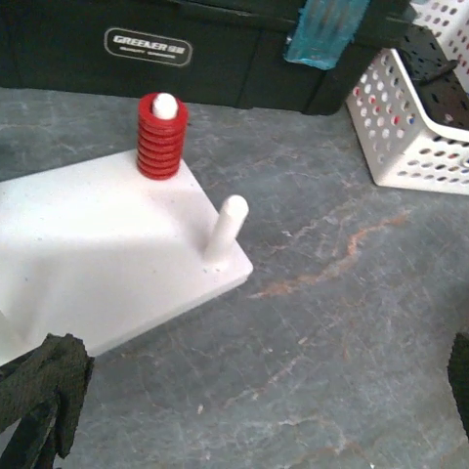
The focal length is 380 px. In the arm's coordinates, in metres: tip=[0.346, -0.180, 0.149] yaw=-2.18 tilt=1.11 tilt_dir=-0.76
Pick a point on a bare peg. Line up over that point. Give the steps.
Bare peg: pixel (226, 226)
Spot straight below the gripper: (200, 450)
Gap right in the image ~ -0.005 m, after correcting for the viewing angle (in raw pixels, the point is right of the landing spot)
Gap up in the image ~ 0.106 m
Image right, in the arm's axes = (cos(yaw), sin(yaw)) = (cos(-2.18), sin(-2.18)) = (-0.572, -0.820)
Image up, in the arm's axes = (-sin(yaw), cos(yaw)) = (0.820, -0.572)
Move = gap right * image right + gap up * image up = -0.005 * (-0.572, -0.820) + 0.106 * (0.820, -0.572) = (0.090, -0.057) m
New position = tip + move = (0.346, -0.180) + (0.090, -0.057) = (0.436, -0.237) m
Length of the move = sqrt(0.090**2 + (-0.057)**2) = 0.107 m
Lined up before the move (within 0.02 m)? 0.107 >= 0.02, so no
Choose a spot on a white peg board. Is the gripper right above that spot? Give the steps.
White peg board: pixel (99, 245)
Spot straight below the gripper: (200, 450)
Gap right in the image ~ -0.075 m
Gap up in the image ~ 0.102 m
Image right, in the arm's axes = (cos(yaw), sin(yaw)) = (cos(-2.18), sin(-2.18)) = (-0.572, -0.820)
Image up, in the arm's axes = (-sin(yaw), cos(yaw)) = (0.820, -0.572)
Move = gap right * image right + gap up * image up = -0.075 * (-0.572, -0.820) + 0.102 * (0.820, -0.572) = (0.127, 0.003) m
New position = tip + move = (0.346, -0.180) + (0.127, 0.003) = (0.473, -0.177) m
Length of the move = sqrt(0.127**2 + 0.003**2) = 0.127 m
Lined up (within 0.02 m)? 0.127 >= 0.02, so no
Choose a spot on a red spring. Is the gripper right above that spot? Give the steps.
Red spring: pixel (162, 137)
Spot straight below the gripper: (200, 450)
Gap right in the image ~ -0.050 m
Gap up in the image ~ 0.159 m
Image right, in the arm's axes = (cos(yaw), sin(yaw)) = (cos(-2.18), sin(-2.18)) = (-0.572, -0.820)
Image up, in the arm's axes = (-sin(yaw), cos(yaw)) = (0.820, -0.572)
Move = gap right * image right + gap up * image up = -0.050 * (-0.572, -0.820) + 0.159 * (0.820, -0.572) = (0.159, -0.050) m
New position = tip + move = (0.346, -0.180) + (0.159, -0.050) = (0.505, -0.230) m
Length of the move = sqrt(0.159**2 + (-0.050)**2) = 0.167 m
Lined up (within 0.02 m)? 0.167 >= 0.02, so no
